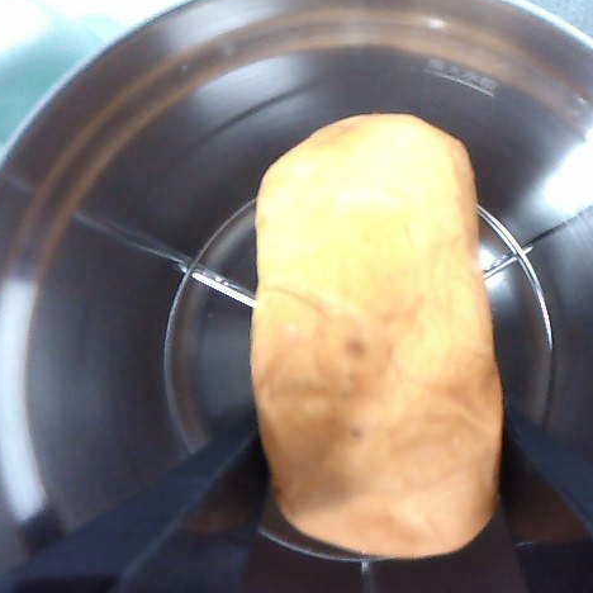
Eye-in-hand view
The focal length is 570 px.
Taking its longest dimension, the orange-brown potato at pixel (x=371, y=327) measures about 8.0cm.
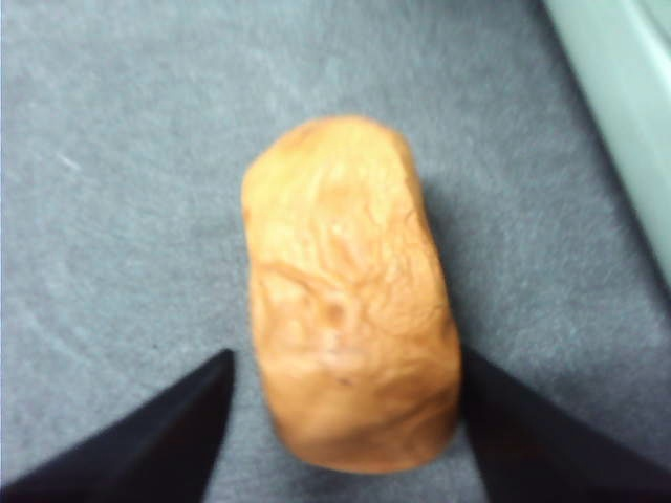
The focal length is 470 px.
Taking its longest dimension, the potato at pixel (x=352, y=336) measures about 8.7cm.
